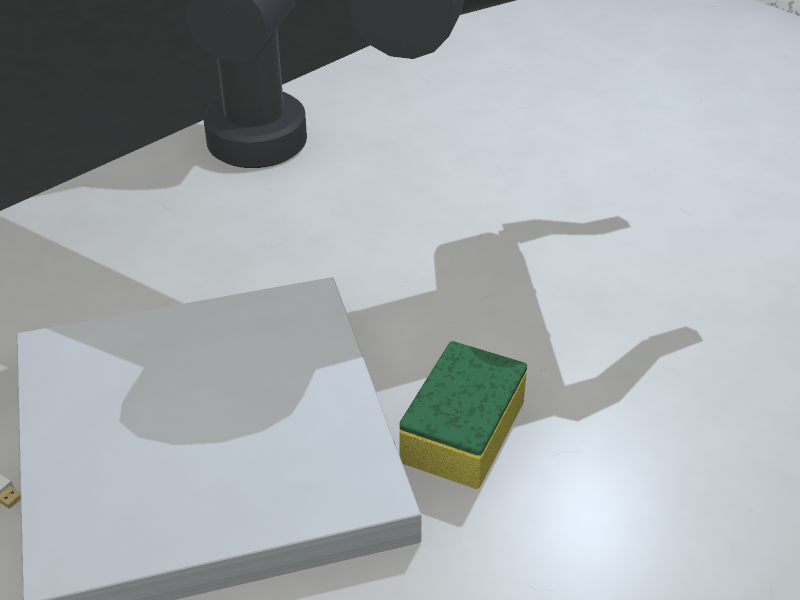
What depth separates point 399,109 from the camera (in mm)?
1116

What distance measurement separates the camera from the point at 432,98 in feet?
3.716

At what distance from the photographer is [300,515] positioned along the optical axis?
2.259ft

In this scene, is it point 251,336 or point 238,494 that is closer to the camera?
point 238,494

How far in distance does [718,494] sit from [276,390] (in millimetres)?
308

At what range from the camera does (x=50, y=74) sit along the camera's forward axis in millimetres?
3104

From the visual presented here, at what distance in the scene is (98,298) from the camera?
2.932 feet

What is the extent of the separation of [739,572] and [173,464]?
36.7cm

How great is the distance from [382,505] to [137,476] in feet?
0.526

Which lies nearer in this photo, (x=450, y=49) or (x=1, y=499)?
(x=1, y=499)

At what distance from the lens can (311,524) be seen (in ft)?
2.241

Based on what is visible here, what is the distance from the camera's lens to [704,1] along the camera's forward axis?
130.0 centimetres

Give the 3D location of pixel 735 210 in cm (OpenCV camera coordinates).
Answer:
(29.8, -8.0, 98.2)

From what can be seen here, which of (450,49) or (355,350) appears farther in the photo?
(450,49)

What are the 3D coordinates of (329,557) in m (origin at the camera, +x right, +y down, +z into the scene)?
(-0.044, 0.161, 0.691)

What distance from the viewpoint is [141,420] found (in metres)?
0.751

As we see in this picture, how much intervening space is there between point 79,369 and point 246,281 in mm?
171
